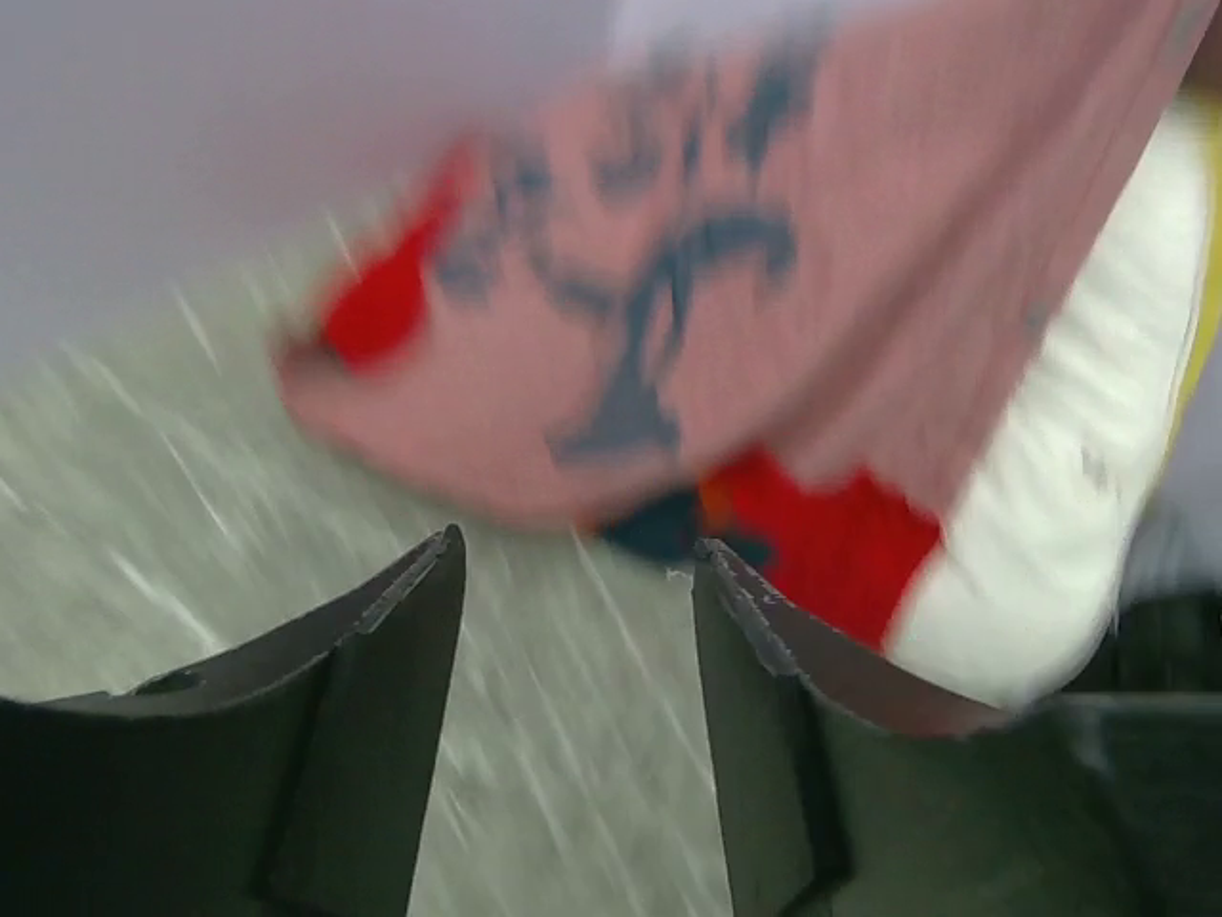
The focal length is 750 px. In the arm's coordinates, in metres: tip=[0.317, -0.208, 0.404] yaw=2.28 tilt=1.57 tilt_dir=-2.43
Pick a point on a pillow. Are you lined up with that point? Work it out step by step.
Pillow: pixel (1072, 497)
Where the gripper would land if lowered vertically: (464, 894)
Error right in the picture ≈ 0.300 m
Error up in the picture ≈ 0.173 m
Picture right, in the arm's axes = (cos(yaw), sin(yaw)) = (cos(2.28), sin(2.28)) = (-0.651, 0.759)
Picture up, in the arm's axes = (-sin(yaw), cos(yaw)) = (-0.759, -0.651)
Move = error right × picture right + error up × picture up = 0.300 × (-0.651, 0.759) + 0.173 × (-0.759, -0.651) = (-0.327, 0.115) m
New position = tip + move = (0.317, -0.208) + (-0.327, 0.115) = (-0.010, -0.093) m
Distance to move = √((-0.327)² + 0.115²) = 0.347 m
Lined up (within 0.02 m)? 0.347 ≥ 0.02, so no
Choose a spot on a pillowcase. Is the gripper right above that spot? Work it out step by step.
Pillowcase: pixel (764, 230)
Where the gripper would land if lowered vertically: (464, 894)
Error right in the picture ≈ 0.123 m
Error up in the picture ≈ 0.323 m
Picture right, in the arm's axes = (cos(yaw), sin(yaw)) = (cos(2.28), sin(2.28)) = (-0.651, 0.759)
Picture up, in the arm's axes = (-sin(yaw), cos(yaw)) = (-0.759, -0.651)
Move = error right × picture right + error up × picture up = 0.123 × (-0.651, 0.759) + 0.323 × (-0.759, -0.651) = (-0.325, -0.117) m
New position = tip + move = (0.317, -0.208) + (-0.325, -0.117) = (-0.008, -0.325) m
Distance to move = √((-0.325)² + (-0.117)²) = 0.345 m
Lined up (within 0.02 m)? 0.345 ≥ 0.02, so no
